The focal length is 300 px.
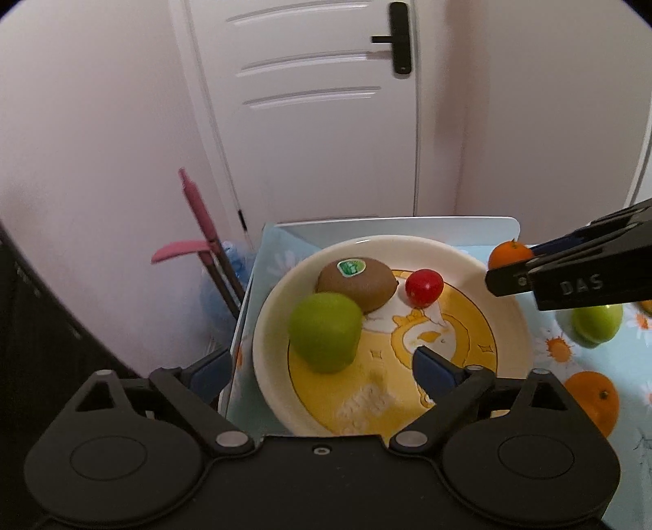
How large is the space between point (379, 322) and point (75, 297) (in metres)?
0.60

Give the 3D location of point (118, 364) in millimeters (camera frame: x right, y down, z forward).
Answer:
(-298, 120, 359)

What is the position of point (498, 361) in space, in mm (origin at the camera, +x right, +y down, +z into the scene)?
(132, 59, 195)

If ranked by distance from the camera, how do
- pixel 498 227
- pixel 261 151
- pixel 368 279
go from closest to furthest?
pixel 368 279
pixel 498 227
pixel 261 151

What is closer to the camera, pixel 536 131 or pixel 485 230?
pixel 485 230

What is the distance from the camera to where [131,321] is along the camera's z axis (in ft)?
2.16

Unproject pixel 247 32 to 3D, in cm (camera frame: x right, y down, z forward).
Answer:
(-25.7, -85.0, 75.5)

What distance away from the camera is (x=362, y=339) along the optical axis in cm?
23.2

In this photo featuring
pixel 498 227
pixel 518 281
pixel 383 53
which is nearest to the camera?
pixel 518 281

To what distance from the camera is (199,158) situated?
1024mm

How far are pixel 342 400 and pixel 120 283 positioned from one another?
668mm

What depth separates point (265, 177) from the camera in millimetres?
1173

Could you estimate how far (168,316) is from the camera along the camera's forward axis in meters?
0.83

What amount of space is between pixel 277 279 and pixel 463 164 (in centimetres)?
111.6

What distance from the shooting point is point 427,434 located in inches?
2.38

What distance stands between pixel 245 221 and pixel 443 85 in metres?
1.01

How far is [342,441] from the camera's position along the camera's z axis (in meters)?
0.06

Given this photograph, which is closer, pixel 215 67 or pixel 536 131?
pixel 536 131

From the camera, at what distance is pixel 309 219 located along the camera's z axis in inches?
52.10

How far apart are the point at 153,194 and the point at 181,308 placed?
1.229 feet

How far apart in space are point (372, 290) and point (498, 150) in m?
0.83

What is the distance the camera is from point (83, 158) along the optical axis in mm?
468

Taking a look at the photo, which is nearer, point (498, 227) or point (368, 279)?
point (368, 279)
